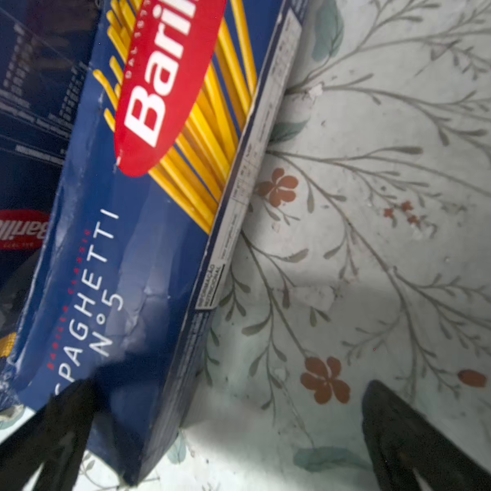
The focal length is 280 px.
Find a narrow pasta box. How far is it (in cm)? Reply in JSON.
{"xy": [191, 62], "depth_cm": 8.5}
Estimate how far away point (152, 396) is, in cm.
9.1
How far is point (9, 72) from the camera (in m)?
0.085
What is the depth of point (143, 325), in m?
0.090
